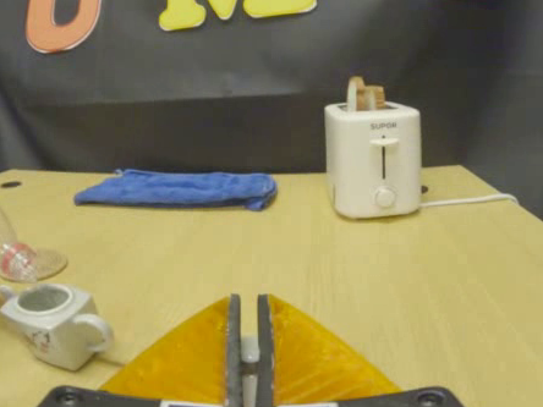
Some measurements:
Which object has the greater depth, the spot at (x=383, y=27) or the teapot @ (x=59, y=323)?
spot at (x=383, y=27)
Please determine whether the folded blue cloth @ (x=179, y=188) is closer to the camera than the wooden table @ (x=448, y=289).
nope
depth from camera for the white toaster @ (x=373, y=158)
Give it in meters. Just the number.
0.489
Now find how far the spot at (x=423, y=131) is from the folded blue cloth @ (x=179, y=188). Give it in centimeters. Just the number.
46.0
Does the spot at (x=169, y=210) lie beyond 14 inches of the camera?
yep
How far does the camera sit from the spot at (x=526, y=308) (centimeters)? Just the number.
27.0
